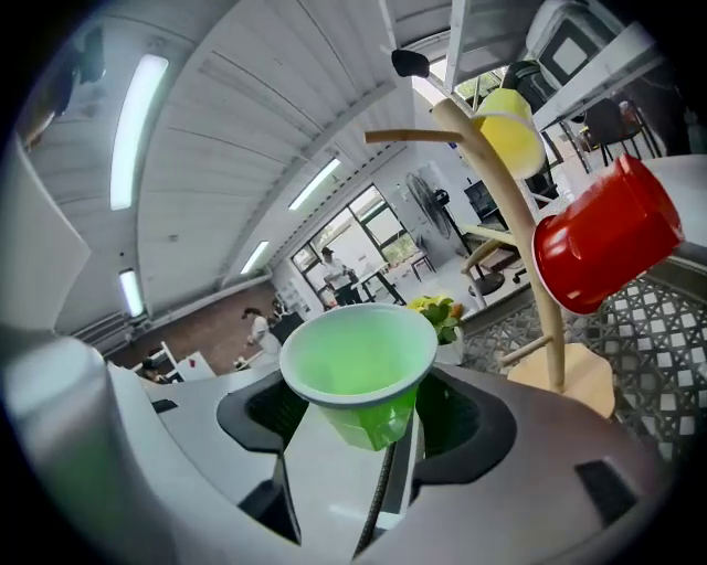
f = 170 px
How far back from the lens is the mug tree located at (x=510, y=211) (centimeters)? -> About 9.0 cm.
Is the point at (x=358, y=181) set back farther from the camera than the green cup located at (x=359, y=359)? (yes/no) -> Yes.
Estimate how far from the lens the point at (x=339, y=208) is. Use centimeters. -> About 426.9 cm.
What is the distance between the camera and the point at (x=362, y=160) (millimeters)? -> About 3307 mm.
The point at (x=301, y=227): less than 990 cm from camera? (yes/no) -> Yes.
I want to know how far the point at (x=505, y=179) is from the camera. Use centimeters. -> About 8.2 cm.
